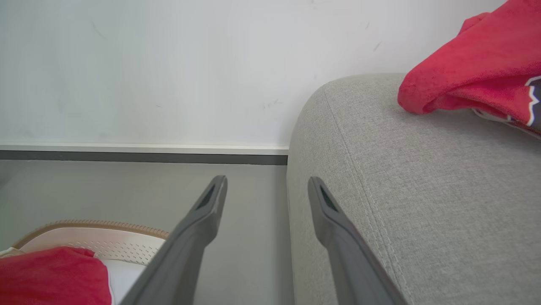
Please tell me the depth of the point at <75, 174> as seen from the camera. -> 621 mm
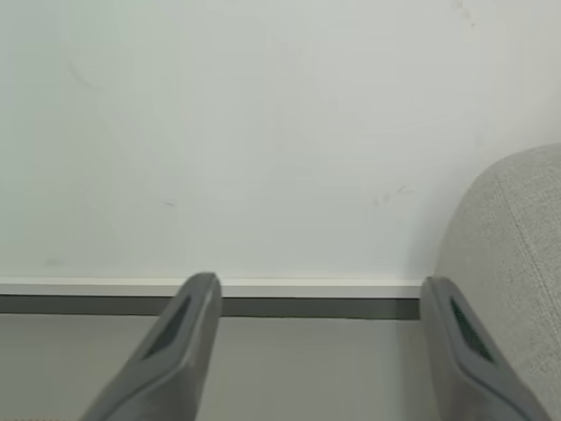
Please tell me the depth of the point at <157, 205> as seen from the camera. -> 720 mm
